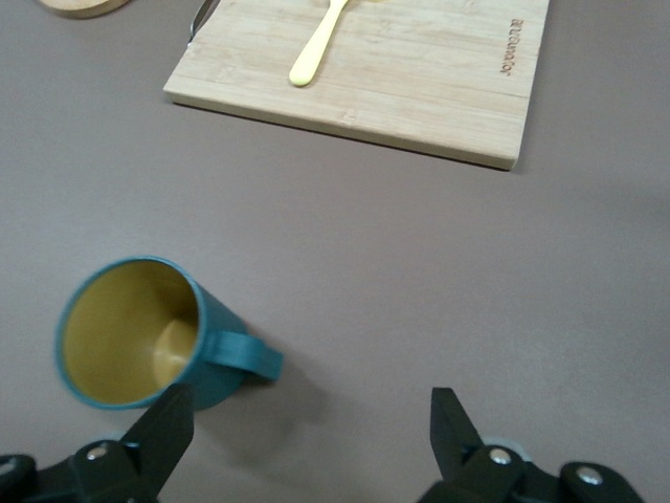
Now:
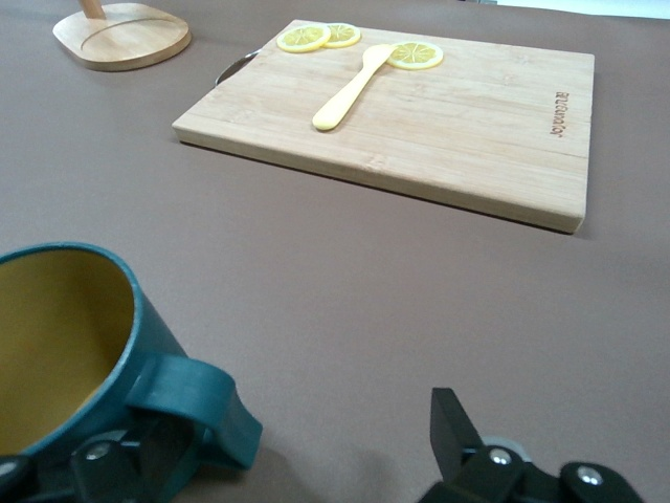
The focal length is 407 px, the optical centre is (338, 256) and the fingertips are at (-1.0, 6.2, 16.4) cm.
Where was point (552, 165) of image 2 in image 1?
[497, 107]
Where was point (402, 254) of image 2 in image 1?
[373, 200]
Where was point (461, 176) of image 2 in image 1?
[420, 126]
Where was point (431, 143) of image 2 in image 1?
[395, 91]
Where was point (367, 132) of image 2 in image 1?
[339, 84]
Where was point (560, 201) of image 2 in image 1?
[500, 145]
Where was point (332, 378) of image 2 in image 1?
[330, 305]
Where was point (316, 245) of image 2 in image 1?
[305, 198]
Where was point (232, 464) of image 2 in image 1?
[266, 376]
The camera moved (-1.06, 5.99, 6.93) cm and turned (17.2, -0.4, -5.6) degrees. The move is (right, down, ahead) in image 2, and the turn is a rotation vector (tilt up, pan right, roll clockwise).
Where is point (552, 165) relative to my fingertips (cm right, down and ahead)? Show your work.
Same point in image 1: (497, 107)
Lens distortion: small
With the camera's turn undone = (497, 107) rotated by (-17.2, 0.4, 5.6) degrees = (499, 250)
Parallax in y = 250 - 165 = 85 px
Pixels from centre = 250 - 256 = -6 px
Depth = (focal length * move down - pixels from centre * move ahead) / parallax = (407 * 5.99 - (-6) * 6.93) / 85 = (2437.93 - (-41.58)) / 85 = 2479.51 / 85 = 29.2 cm
Right of the camera: about 15.5 cm
Down from the camera: about -6.6 cm
From the fingertips = (right, down, depth) - fingertips = (15.5, -6.6, 29.2) - (-1.0, 6.2, 16.4) = (16.5, -12.8, 12.8) cm
Between the fingers? no
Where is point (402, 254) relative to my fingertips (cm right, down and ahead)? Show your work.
Same point in image 1: (373, 200)
Lens distortion: small
With the camera's turn undone = (373, 200) rotated by (-17.2, 0.4, 5.6) degrees = (375, 327)
Parallax in y = 327 - 254 = 73 px
Pixels from centre = 327 - 256 = 71 px
Depth = (focal length * move down - pixels from centre * move ahead) / parallax = (407 * 5.99 - 71 * 6.93) / 73 = (2437.93 - 492.03) / 73 = 1945.9 / 73 = 26.7 cm
Right of the camera = (x - centre x) * depth / focal length = (402 - 338) * 26.7 / 407 = 4.2 cm
Down from the camera = (y - centre y) * depth / focal length = (254 - 256) * 26.7 / 407 = -0.1 cm
From the fingertips = (right, down, depth) - fingertips = (4.2, -0.1, 26.7) - (-1.0, 6.2, 16.4) = (5.2, -6.3, 10.3) cm
Between the fingers? no
